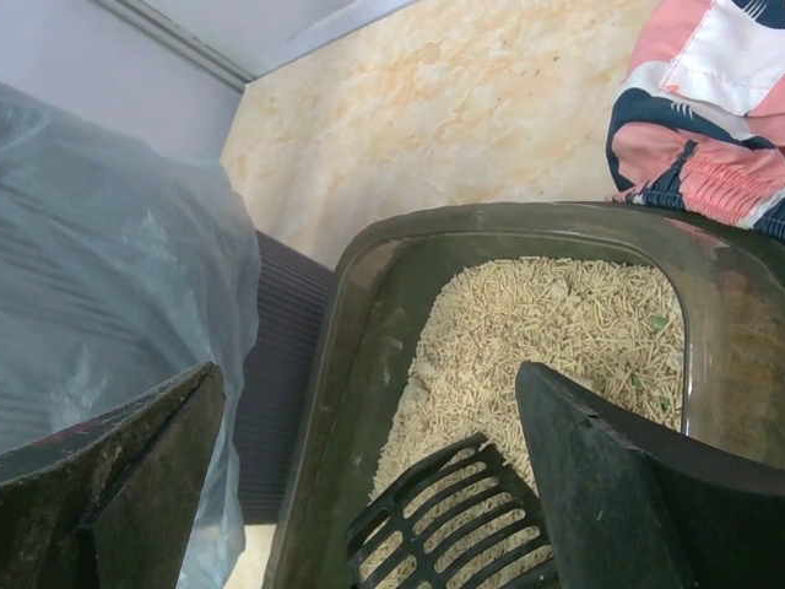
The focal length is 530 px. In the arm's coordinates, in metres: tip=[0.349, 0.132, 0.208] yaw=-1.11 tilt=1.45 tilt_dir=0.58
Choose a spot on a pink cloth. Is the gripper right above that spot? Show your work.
Pink cloth: at (774, 111)
Where the gripper would land: (619, 467)
Error right in the image ≈ 0.112 m
Error up in the image ≈ 0.116 m
Image right, in the arm's axes = (cos(yaw), sin(yaw)) = (cos(-1.11), sin(-1.11)) = (0.445, -0.896)
Image up, in the arm's axes = (-sin(yaw), cos(yaw)) = (0.896, 0.445)
Move = error right × image right + error up × image up = 0.112 × (0.445, -0.896) + 0.116 × (0.896, 0.445) = (0.154, -0.049) m
Goal = tip + move = (0.349, 0.132) + (0.154, -0.049) = (0.503, 0.083) m
Distance to move = √(0.154² + (-0.049)²) = 0.162 m
Lined up (within 0.02 m)? 0.162 ≥ 0.02, so no
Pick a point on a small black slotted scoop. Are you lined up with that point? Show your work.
Small black slotted scoop: at (448, 515)
Where the gripper would land: (619, 467)
Error right in the image ≈ -0.093 m
Error up in the image ≈ -0.014 m
Image right, in the arm's axes = (cos(yaw), sin(yaw)) = (cos(-1.11), sin(-1.11)) = (0.445, -0.896)
Image up, in the arm's axes = (-sin(yaw), cos(yaw)) = (0.896, 0.445)
Move = error right × image right + error up × image up = -0.093 × (0.445, -0.896) + (-0.014) × (0.896, 0.445) = (-0.054, 0.077) m
Goal = tip + move = (0.349, 0.132) + (-0.054, 0.077) = (0.295, 0.209) m
Distance to move = √((-0.054)² + 0.077²) = 0.094 m
Lined up (within 0.02 m)? 0.094 ≥ 0.02, so no
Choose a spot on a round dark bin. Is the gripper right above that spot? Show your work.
Round dark bin: at (279, 368)
Where the gripper would land: (619, 467)
Error right in the image ≈ -0.182 m
Error up in the image ≈ 0.081 m
Image right, in the arm's axes = (cos(yaw), sin(yaw)) = (cos(-1.11), sin(-1.11)) = (0.445, -0.896)
Image up, in the arm's axes = (-sin(yaw), cos(yaw)) = (0.896, 0.445)
Move = error right × image right + error up × image up = -0.182 × (0.445, -0.896) + 0.081 × (0.896, 0.445) = (-0.008, 0.199) m
Goal = tip + move = (0.349, 0.132) + (-0.008, 0.199) = (0.341, 0.331) m
Distance to move = √((-0.008)² + 0.199²) = 0.199 m
Lined up (within 0.02 m)? 0.199 ≥ 0.02, so no
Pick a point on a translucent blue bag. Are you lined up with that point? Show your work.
Translucent blue bag: at (49, 284)
Where the gripper would land: (619, 467)
Error right in the image ≈ -0.194 m
Error up in the image ≈ 0.090 m
Image right, in the arm's axes = (cos(yaw), sin(yaw)) = (cos(-1.11), sin(-1.11)) = (0.445, -0.896)
Image up, in the arm's axes = (-sin(yaw), cos(yaw)) = (0.896, 0.445)
Move = error right × image right + error up × image up = -0.194 × (0.445, -0.896) + 0.090 × (0.896, 0.445) = (-0.006, 0.214) m
Goal = tip + move = (0.349, 0.132) + (-0.006, 0.214) = (0.343, 0.346) m
Distance to move = √((-0.006)² + 0.214²) = 0.214 m
Lined up (within 0.02 m)? 0.214 ≥ 0.02, so no
